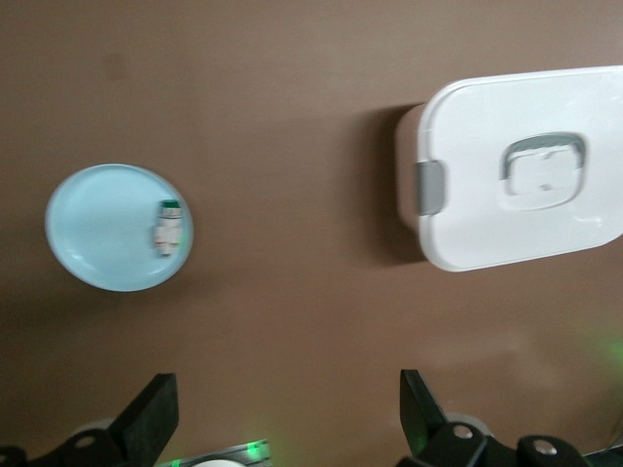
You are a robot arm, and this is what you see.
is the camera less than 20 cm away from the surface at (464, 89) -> no
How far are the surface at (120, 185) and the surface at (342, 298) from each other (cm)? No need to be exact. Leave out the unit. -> 38
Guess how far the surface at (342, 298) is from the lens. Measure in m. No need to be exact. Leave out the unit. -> 0.64
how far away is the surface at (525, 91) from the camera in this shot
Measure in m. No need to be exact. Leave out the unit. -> 0.45
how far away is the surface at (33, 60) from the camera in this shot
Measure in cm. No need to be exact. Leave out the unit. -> 46
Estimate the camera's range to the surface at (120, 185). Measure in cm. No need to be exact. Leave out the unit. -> 52
